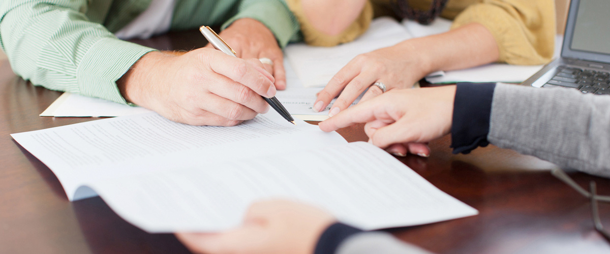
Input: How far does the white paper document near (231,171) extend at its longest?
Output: 34.1 cm
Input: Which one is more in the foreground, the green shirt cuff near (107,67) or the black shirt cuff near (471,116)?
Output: the black shirt cuff
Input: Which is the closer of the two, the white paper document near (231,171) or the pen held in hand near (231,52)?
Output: the white paper document
